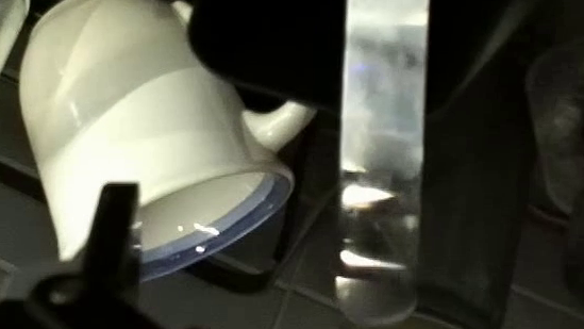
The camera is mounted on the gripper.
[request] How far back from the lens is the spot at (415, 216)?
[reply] Approx. 16.3 centimetres.
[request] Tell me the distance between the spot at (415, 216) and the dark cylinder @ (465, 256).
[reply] Approx. 13.6 centimetres.
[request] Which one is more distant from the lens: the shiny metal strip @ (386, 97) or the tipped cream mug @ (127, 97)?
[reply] The tipped cream mug.
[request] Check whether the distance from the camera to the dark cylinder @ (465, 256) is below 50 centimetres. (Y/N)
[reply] Y.
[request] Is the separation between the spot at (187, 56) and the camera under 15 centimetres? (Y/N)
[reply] N.
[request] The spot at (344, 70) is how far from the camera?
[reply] Approx. 15.6 centimetres.
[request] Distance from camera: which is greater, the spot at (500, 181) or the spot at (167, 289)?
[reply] The spot at (167, 289).
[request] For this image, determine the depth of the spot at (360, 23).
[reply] Approx. 14.6 centimetres.
